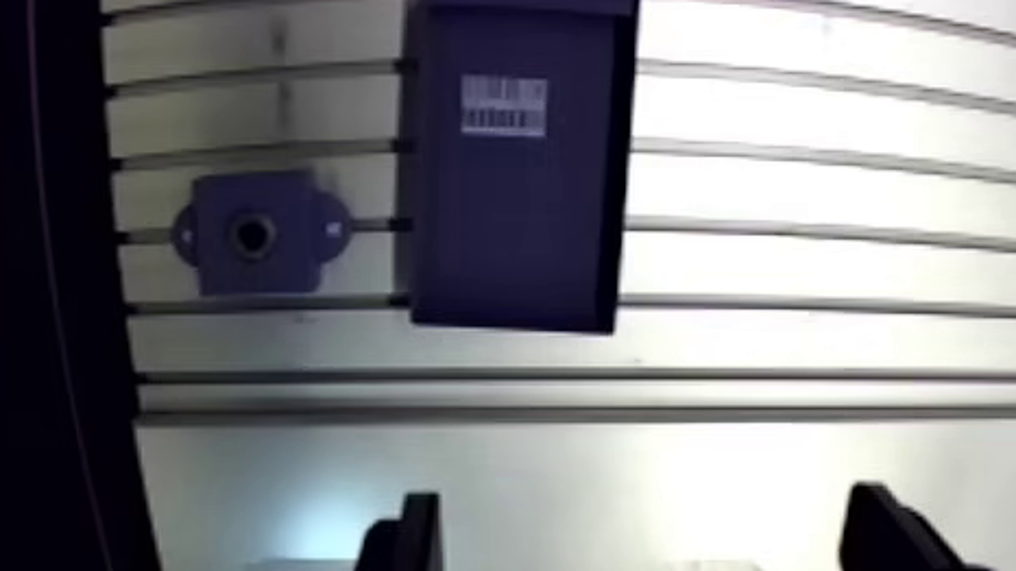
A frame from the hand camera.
I'm about to grab the barcode label. How wide is it? [inches]
Answer: 2.0 inches
What's the depth to the barcode label? [inches]
Answer: 18.9 inches
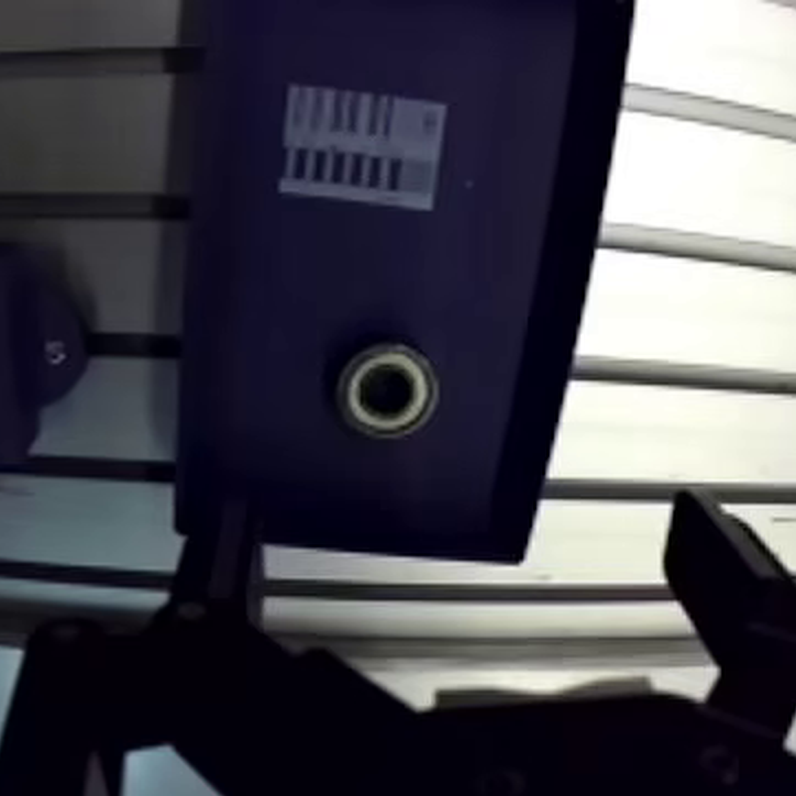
What's the depth to the white label? [inches]
Answer: 10.2 inches
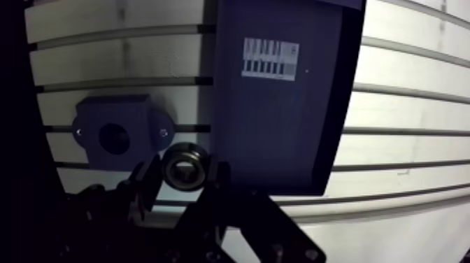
What's the depth to the white barcode label? [inches]
Answer: 9.2 inches
